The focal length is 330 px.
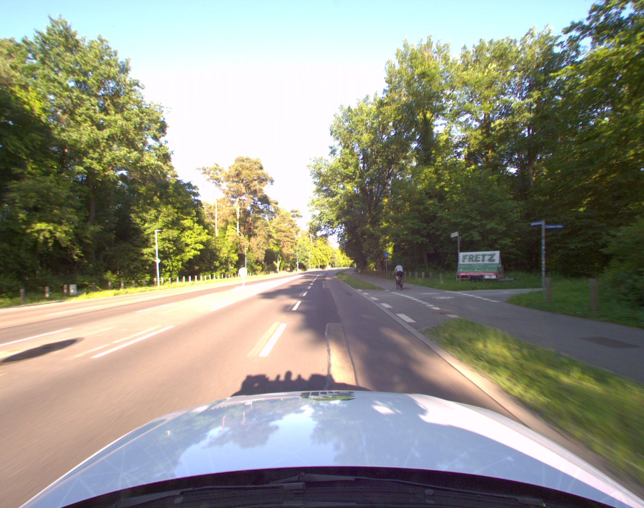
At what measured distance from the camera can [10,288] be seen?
20.1 metres

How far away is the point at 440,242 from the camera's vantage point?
98.2 feet

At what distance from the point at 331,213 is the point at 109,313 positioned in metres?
33.1

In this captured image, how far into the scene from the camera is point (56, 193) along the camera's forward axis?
70.7ft

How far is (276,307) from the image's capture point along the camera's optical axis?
12.7 m

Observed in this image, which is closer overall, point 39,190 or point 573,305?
point 573,305

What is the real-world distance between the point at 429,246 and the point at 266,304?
2029cm

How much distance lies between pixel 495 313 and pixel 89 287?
28.3m

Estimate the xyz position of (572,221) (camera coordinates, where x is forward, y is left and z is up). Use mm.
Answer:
(20234, -15291, 1948)

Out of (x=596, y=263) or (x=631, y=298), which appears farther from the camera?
(x=596, y=263)

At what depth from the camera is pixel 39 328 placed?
899 centimetres

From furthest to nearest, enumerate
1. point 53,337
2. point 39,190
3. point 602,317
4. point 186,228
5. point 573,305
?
point 186,228
point 39,190
point 573,305
point 602,317
point 53,337

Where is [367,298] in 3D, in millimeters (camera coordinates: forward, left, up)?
(15601, -2149, -2089)

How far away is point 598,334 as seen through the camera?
6670 millimetres

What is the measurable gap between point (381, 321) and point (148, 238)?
3127 cm

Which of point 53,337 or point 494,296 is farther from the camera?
point 494,296

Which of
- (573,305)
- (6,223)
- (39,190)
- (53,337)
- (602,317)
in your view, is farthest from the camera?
(39,190)

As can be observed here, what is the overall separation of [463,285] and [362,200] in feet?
80.5

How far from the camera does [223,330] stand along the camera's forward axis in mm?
8207

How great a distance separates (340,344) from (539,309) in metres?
7.70

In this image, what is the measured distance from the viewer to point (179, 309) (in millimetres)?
12685

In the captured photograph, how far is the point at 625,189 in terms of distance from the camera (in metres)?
18.8

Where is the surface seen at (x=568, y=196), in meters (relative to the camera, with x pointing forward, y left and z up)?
(20.57, -15.26, 3.50)
